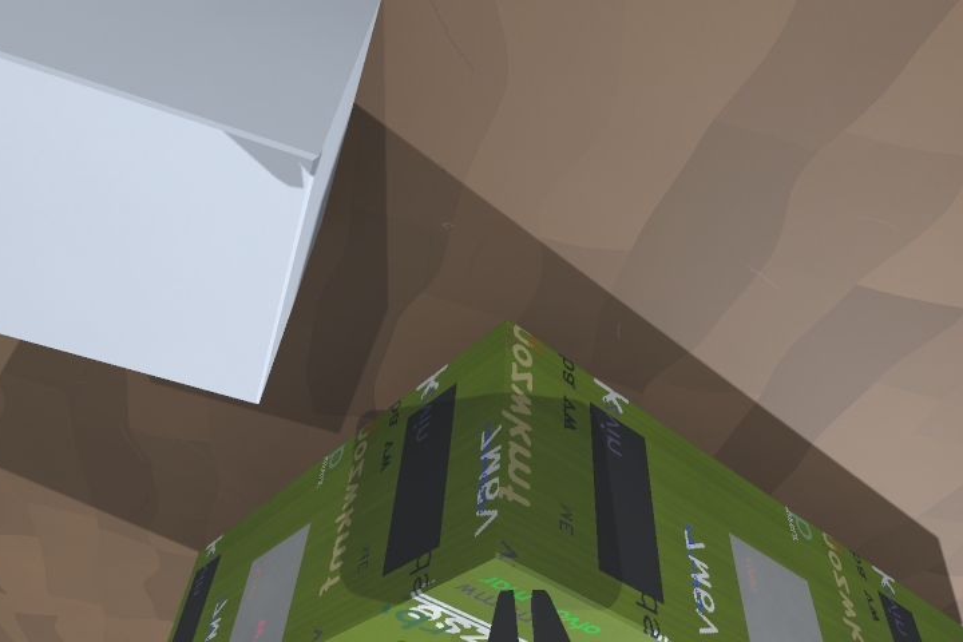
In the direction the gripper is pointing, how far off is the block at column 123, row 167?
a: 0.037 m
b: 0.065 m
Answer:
a
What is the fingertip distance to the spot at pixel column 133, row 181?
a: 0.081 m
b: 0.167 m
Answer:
a
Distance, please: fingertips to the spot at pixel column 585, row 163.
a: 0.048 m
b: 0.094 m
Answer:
b
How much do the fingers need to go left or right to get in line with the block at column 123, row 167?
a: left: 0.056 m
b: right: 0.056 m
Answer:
a
